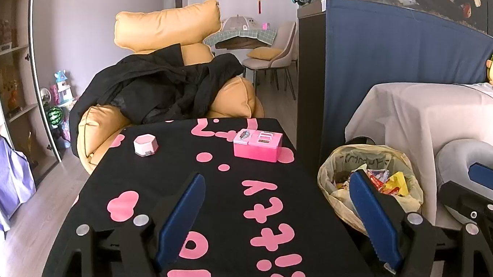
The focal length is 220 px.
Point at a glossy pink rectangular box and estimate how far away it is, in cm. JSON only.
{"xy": [257, 145], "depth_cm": 51.7}
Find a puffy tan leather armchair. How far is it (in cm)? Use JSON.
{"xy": [169, 27], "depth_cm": 105.6}
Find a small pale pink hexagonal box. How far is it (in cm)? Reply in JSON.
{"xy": [146, 145], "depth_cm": 50.3}
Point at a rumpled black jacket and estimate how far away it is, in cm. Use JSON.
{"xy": [162, 90], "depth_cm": 77.2}
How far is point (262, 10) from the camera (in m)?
4.22
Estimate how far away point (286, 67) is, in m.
2.43
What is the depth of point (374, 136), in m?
0.68
